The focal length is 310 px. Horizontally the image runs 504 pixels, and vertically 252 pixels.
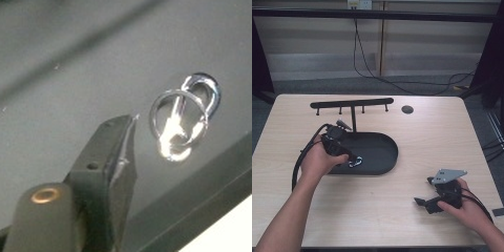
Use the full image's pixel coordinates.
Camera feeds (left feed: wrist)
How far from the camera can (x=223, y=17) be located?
0.553 feet

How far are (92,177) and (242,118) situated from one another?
11.3 cm

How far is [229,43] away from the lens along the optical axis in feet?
0.547

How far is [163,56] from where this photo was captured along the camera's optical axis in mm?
166

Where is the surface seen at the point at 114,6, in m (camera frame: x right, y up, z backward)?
(-0.006, 0.064, -0.169)

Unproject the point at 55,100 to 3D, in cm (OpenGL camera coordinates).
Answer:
(-3.4, 1.3, -16.3)

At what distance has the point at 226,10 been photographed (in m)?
0.169

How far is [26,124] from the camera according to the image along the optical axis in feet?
0.531

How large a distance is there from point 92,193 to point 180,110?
0.316ft

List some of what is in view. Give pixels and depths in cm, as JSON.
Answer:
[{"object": "clip", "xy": [184, 114], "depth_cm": 16.1}]

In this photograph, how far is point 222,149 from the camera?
0.524 ft

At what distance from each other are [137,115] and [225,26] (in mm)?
71

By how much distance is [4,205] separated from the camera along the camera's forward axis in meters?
0.158

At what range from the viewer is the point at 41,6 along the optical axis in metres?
0.169
